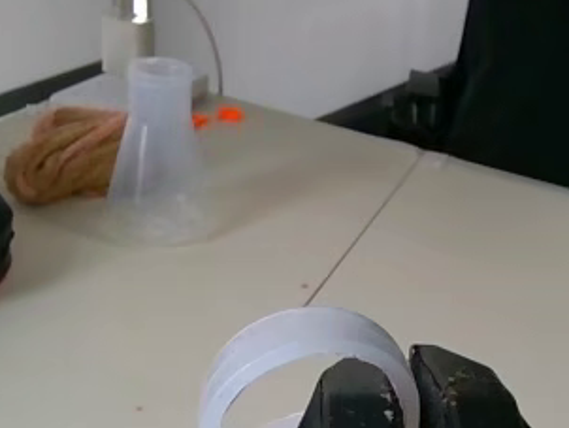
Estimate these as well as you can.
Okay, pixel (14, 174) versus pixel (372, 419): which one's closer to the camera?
pixel (372, 419)
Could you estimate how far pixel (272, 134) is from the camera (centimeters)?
81.4 centimeters
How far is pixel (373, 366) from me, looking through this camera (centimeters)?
8.4 centimeters
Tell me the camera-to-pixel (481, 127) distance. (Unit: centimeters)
86.8 centimeters
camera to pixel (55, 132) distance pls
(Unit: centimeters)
61.4 centimeters
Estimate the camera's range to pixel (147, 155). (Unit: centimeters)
56.6 centimeters
